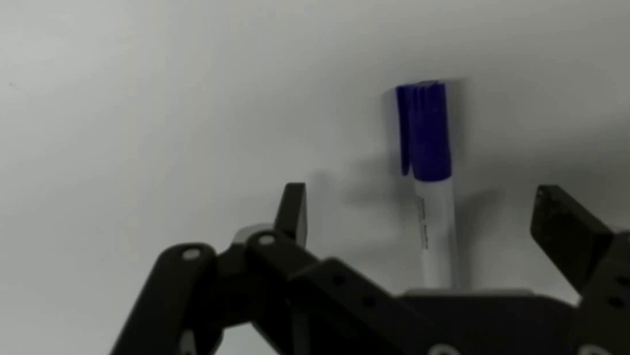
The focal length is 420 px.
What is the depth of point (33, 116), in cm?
18.7
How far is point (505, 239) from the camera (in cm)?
18.8
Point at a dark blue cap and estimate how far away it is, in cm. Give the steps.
Pixel: (421, 96)
Edges: (420, 82), (427, 180)
Size in the image = √((427 - 420)² + (180 - 82)²) = 98 px
Real size ≈ 3.8 cm
Depth = focal length · real size / size in the image = 420 · 3.8 / 98 = 16.3 cm
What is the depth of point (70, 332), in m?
0.227
